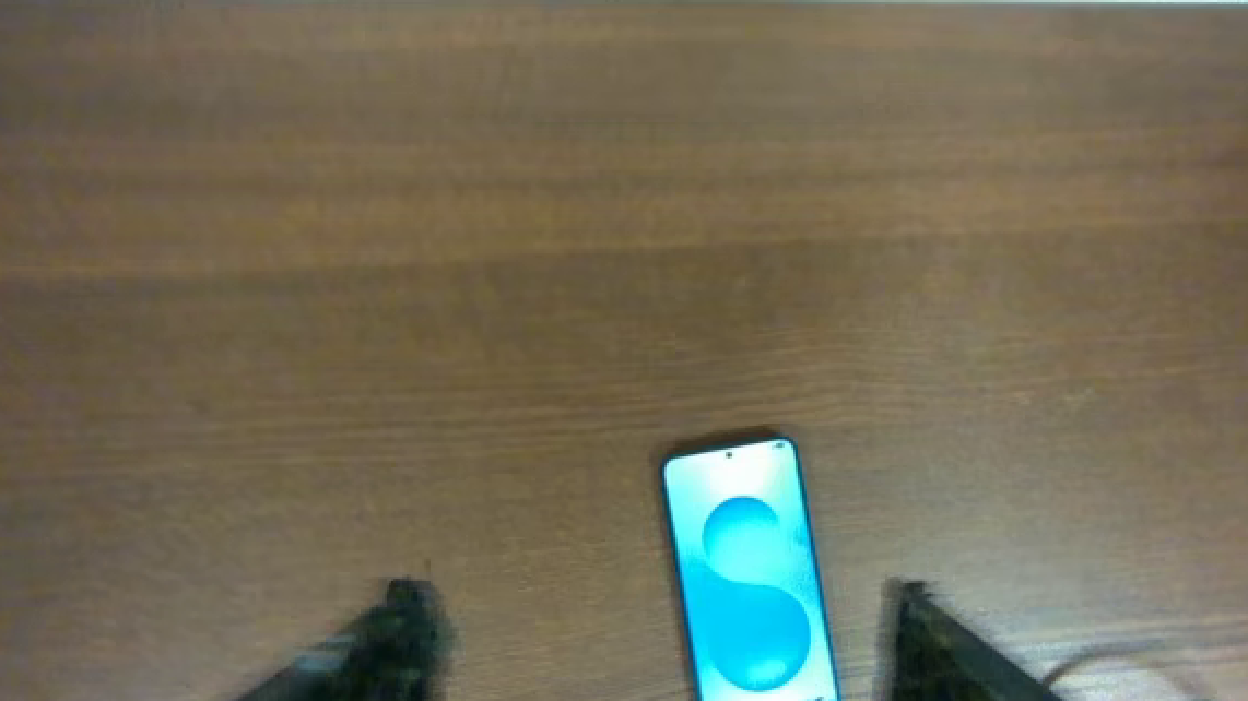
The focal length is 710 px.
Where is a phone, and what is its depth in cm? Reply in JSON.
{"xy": [735, 494], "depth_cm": 38.1}
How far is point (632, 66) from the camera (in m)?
0.404
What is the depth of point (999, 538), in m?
0.412
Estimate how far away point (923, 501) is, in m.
0.407
